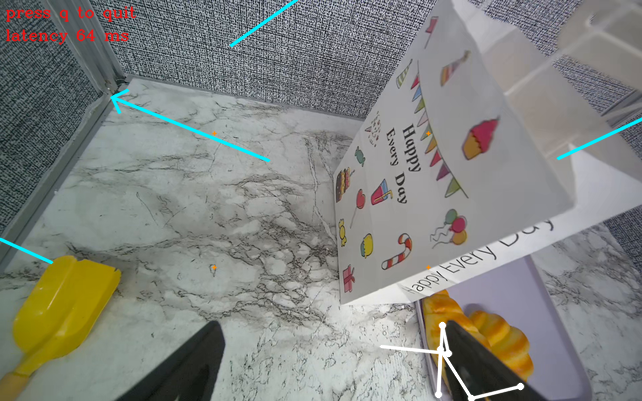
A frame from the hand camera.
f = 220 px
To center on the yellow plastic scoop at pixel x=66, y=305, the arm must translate left.
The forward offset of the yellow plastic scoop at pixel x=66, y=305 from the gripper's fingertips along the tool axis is 4 inches.
